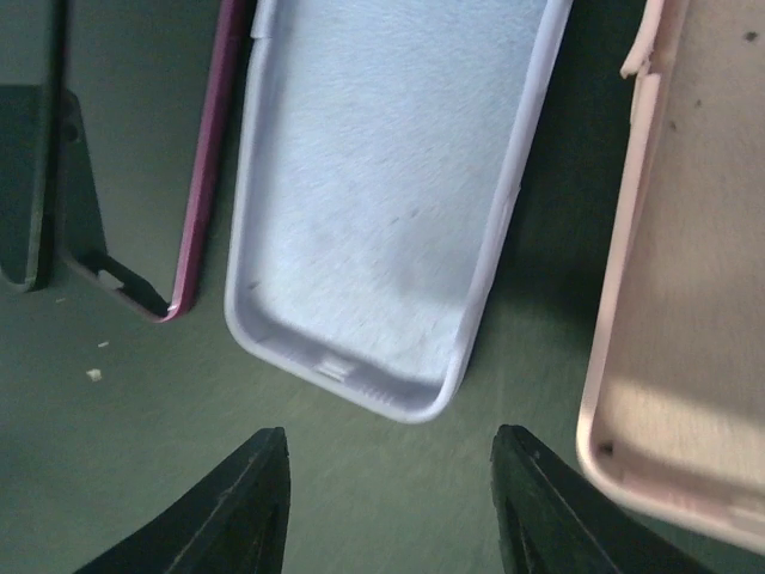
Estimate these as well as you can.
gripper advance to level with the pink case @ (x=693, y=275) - 2 cm
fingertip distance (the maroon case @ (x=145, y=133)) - 13 cm
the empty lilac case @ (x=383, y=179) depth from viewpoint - 13 cm
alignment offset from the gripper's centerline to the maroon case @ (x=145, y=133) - left by 8 cm / up by 5 cm
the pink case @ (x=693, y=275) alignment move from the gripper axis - right by 6 cm / up by 3 cm
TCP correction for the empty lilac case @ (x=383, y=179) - left by 0 cm / up by 4 cm
